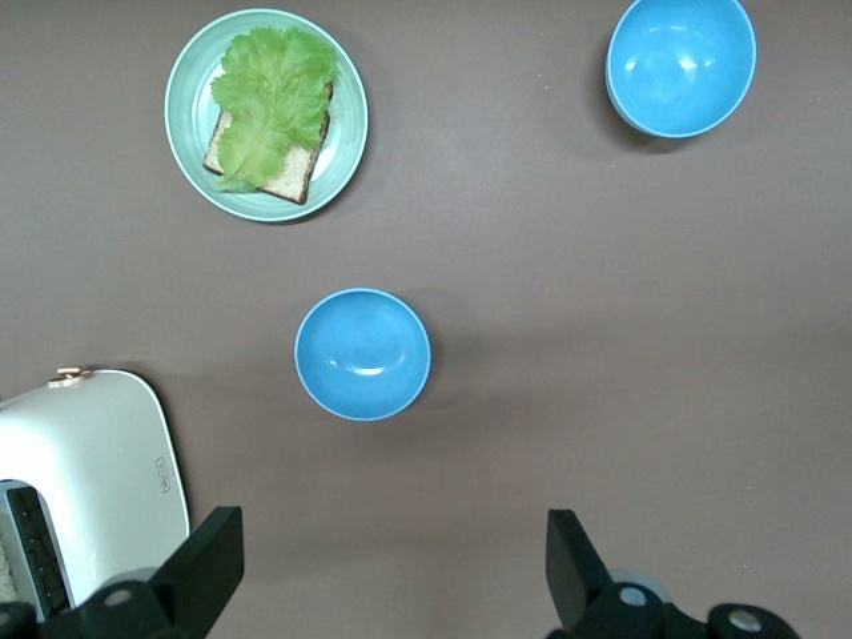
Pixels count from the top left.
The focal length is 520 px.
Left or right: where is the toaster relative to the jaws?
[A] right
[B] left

B

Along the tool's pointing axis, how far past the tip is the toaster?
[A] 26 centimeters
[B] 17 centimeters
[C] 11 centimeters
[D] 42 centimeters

A

